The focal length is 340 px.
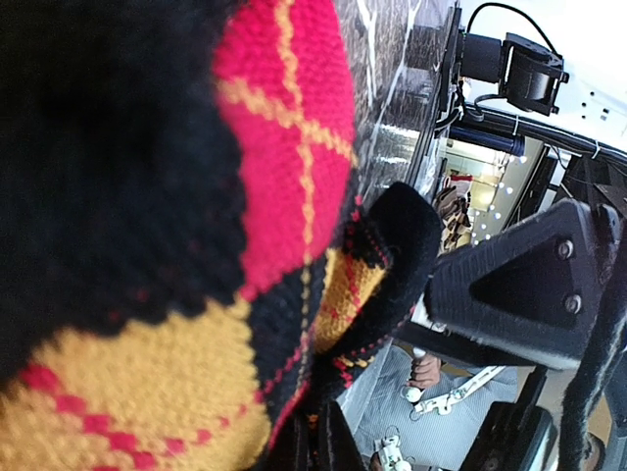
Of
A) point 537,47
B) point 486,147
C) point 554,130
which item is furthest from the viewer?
point 486,147

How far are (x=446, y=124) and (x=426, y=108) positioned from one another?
0.647ft

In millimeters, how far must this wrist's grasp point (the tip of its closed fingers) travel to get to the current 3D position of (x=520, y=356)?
83

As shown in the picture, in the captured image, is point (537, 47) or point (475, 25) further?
point (475, 25)

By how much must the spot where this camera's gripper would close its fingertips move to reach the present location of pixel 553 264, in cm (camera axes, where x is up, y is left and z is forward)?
(4.1, -9.3, 1.5)

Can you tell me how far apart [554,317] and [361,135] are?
0.100 metres

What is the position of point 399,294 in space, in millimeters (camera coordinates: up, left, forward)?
(-15, -25, 87)

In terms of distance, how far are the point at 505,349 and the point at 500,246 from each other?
3.9cm

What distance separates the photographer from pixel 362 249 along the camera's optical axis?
0.081m

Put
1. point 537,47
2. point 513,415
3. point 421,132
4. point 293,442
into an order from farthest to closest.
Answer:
1. point 537,47
2. point 421,132
3. point 513,415
4. point 293,442

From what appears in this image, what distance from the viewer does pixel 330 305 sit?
0.082 meters

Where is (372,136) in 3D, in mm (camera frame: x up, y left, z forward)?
(36, -24, 115)

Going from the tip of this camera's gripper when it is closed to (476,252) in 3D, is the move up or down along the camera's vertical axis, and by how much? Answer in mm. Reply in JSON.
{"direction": "up", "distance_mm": 46}

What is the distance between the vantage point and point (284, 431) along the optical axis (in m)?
0.070

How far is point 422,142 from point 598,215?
167mm

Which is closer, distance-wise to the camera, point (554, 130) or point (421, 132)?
point (421, 132)

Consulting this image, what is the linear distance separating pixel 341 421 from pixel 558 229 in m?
0.105

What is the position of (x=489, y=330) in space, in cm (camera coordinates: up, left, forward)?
(-3.2, -6.3, 10.1)

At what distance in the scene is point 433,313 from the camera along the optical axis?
0.332 feet

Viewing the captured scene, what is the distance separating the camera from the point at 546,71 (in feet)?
0.961

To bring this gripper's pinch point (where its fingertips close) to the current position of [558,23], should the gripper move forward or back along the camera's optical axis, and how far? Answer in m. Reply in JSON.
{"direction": "forward", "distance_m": 0.296}

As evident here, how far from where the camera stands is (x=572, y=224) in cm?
10.1

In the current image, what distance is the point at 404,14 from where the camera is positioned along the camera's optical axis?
11.2cm

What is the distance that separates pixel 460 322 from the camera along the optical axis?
0.332ft

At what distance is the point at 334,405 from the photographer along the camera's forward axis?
0.082 meters

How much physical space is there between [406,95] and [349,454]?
15.4 cm

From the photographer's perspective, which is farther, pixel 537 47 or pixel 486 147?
pixel 486 147
